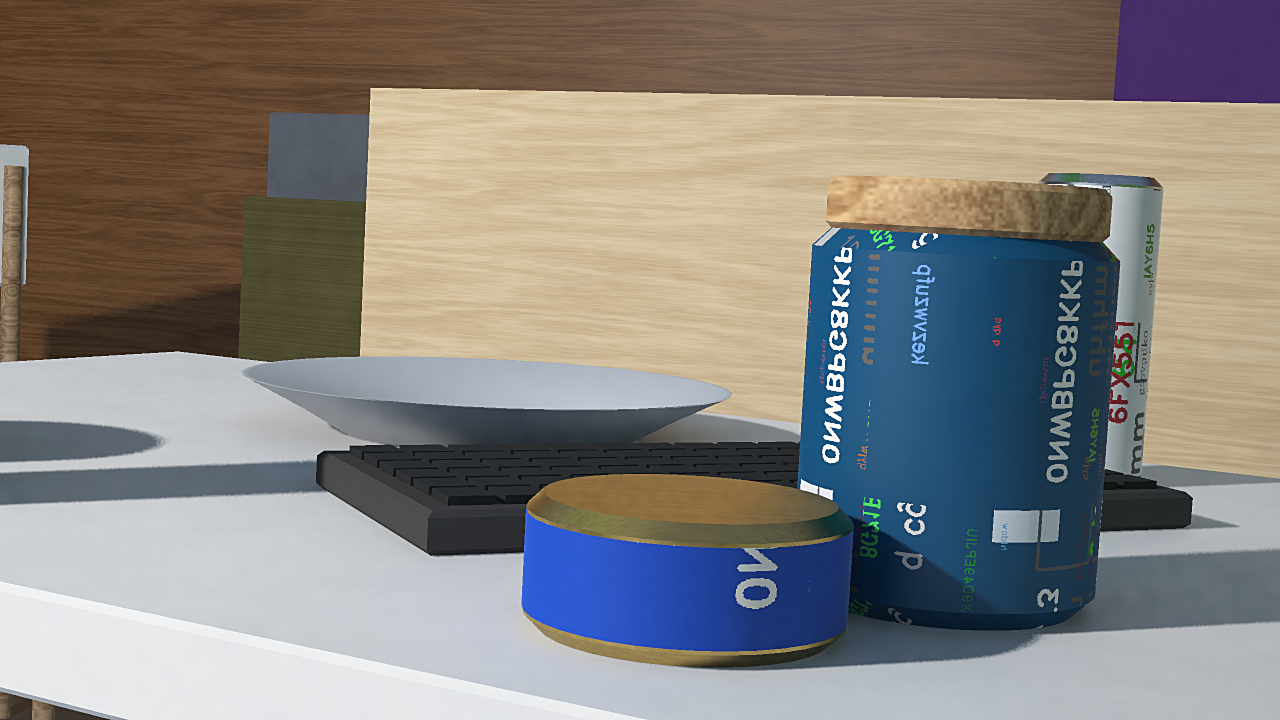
* **the jar seen at column 962, row 395 camera distance:** 47 centimetres
* **the can seen at column 687, row 569 camera range:** 42 centimetres
* **real distance the plate seen at column 484, row 391 to the can seen at column 687, row 569:** 51 centimetres
* **point column 1048, row 75 observed depth:** 297 centimetres
* **point column 358, row 428/the plate seen at column 484, row 391 farther from lens:** the plate seen at column 484, row 391
* **measured depth of point column 1170, row 251:** 105 centimetres
* **nearest pick (point column 599, row 90, point column 909, row 246):** point column 909, row 246
